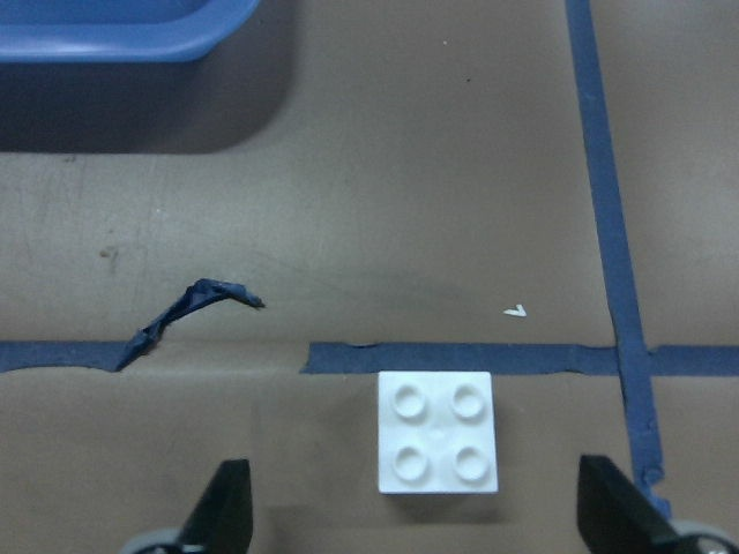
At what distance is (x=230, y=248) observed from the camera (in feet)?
0.597

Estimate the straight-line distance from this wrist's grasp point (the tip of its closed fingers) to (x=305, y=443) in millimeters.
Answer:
33

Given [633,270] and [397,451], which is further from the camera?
[633,270]

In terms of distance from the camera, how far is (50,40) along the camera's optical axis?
0.162m

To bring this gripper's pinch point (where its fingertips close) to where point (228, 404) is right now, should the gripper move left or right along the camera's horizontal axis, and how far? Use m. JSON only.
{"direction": "left", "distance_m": 0.056}

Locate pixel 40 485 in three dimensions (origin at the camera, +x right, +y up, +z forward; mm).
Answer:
(-98, -62, 158)

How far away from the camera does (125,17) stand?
8.10 inches

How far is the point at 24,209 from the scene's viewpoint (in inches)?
7.25

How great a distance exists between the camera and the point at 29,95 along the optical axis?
19.6 centimetres

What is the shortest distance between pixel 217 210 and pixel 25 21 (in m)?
0.111

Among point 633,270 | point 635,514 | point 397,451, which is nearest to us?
point 635,514

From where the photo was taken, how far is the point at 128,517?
0.156 metres

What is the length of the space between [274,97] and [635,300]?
5.76 inches

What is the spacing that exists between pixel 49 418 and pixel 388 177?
13.4 cm

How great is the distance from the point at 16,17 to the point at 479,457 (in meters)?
0.231

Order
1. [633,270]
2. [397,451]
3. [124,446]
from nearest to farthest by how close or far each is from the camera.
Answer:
[397,451], [124,446], [633,270]

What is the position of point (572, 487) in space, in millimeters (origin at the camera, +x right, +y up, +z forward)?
(60, -63, 161)

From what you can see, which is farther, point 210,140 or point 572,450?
point 210,140

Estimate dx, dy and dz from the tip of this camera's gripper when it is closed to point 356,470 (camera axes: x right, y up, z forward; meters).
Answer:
(-0.016, 0.000, 0.001)

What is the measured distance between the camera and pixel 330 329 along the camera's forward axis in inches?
6.86

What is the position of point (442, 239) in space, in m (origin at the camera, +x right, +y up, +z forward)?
(0.024, 0.013, 0.185)

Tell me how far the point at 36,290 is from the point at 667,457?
0.208 m

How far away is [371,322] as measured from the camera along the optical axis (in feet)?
0.575

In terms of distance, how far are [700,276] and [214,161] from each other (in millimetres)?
173

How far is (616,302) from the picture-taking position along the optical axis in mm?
179

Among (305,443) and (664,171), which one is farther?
(664,171)

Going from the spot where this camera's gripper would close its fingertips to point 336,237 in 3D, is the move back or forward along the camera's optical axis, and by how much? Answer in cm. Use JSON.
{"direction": "forward", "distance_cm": 2.4}
